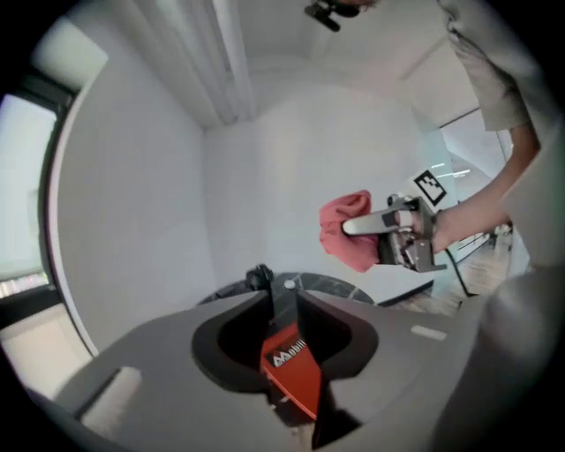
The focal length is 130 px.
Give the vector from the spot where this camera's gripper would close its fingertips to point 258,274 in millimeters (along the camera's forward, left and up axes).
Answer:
(313, 88, -106)

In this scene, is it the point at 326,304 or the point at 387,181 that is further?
the point at 387,181

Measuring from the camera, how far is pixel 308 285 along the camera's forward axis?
2.203 ft

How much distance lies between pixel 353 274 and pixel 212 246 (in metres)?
1.285

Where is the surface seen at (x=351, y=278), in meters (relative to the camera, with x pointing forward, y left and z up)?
(1.065, -0.618, -0.467)

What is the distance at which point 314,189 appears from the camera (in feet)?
3.403

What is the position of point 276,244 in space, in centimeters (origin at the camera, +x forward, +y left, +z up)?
(108.4, 4.6, -14.7)

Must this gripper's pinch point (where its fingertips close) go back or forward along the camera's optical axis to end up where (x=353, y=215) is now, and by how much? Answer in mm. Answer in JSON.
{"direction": "forward", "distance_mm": 73}

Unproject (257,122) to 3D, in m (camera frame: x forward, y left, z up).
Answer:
(1.017, 0.226, 0.943)

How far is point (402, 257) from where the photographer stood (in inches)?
6.92

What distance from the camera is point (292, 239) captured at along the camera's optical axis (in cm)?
107.5

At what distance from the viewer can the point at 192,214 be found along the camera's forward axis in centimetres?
93.2

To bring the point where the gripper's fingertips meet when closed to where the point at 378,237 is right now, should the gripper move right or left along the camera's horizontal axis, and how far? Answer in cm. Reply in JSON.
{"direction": "right", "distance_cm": 15.2}

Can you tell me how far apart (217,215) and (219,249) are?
299 millimetres

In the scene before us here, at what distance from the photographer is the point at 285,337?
316 mm

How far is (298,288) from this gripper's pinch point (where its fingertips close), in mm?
615

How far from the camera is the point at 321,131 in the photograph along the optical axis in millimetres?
996

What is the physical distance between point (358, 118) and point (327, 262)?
1392 millimetres

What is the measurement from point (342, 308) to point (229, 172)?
1.222 meters

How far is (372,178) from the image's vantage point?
3.299 feet

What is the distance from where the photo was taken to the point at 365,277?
1056 mm

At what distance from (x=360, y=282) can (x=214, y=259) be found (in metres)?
1.347

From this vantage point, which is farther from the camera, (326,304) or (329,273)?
(329,273)

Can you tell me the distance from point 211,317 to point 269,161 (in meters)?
1.142
